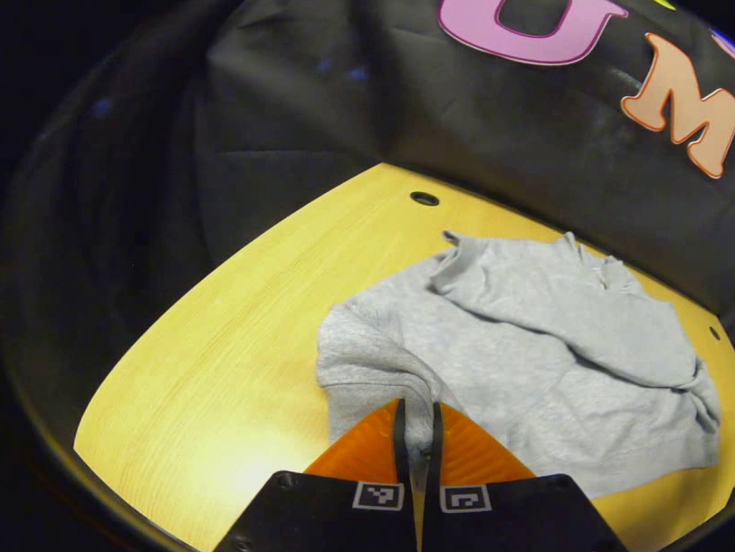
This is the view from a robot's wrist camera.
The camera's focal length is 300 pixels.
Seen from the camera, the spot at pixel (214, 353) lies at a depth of 19.9 cm.
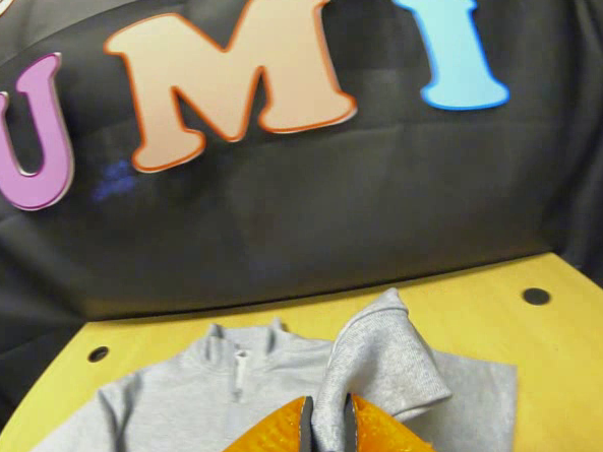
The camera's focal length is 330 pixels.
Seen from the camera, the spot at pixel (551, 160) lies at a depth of 55.2 cm.
